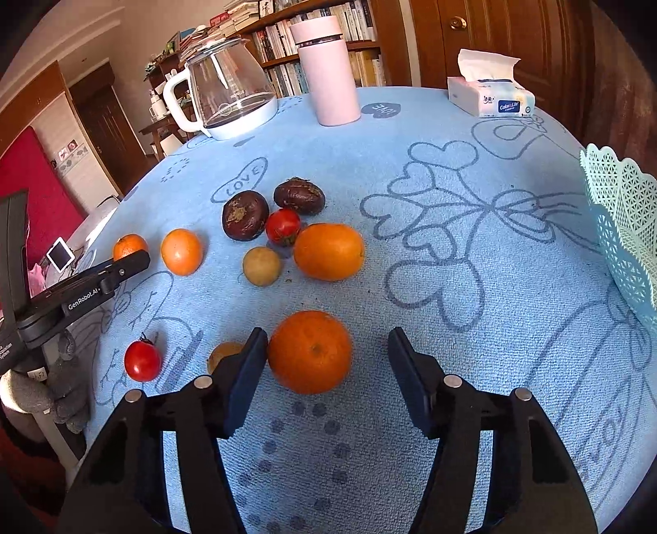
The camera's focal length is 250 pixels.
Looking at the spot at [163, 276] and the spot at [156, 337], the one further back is the spot at [163, 276].
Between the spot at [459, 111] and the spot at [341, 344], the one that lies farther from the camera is the spot at [459, 111].
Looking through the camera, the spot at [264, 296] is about 16.0 cm away.
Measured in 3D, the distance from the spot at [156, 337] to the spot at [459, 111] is 44.4 cm.
